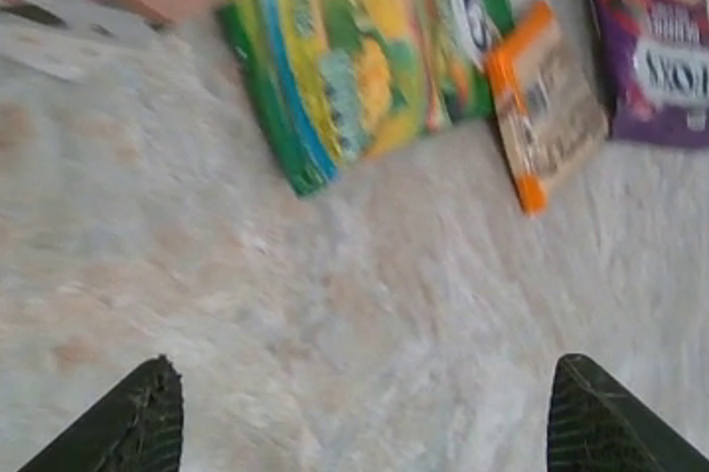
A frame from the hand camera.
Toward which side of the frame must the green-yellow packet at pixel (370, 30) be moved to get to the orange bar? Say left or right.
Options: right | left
right
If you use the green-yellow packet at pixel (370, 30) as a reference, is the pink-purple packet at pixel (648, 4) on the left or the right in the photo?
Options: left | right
right
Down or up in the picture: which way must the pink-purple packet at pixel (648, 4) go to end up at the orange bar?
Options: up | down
down
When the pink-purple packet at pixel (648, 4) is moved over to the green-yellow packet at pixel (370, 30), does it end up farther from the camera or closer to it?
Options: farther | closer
closer
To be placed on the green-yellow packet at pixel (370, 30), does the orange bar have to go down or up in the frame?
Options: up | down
up
